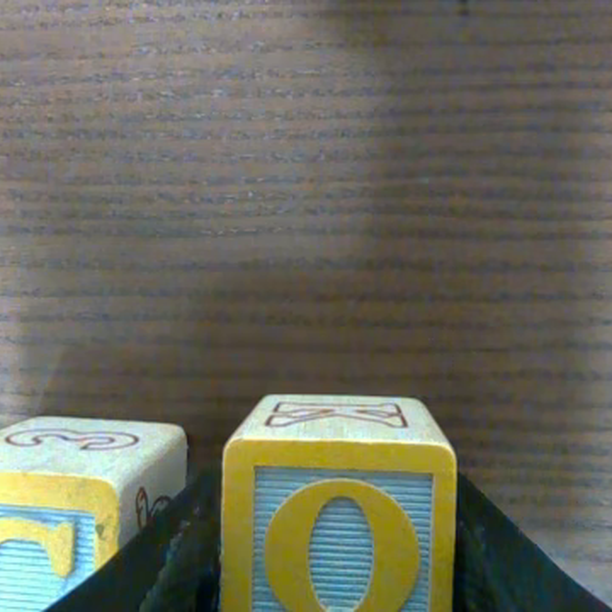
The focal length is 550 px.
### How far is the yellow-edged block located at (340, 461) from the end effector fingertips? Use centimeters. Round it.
The gap is 3 centimeters.

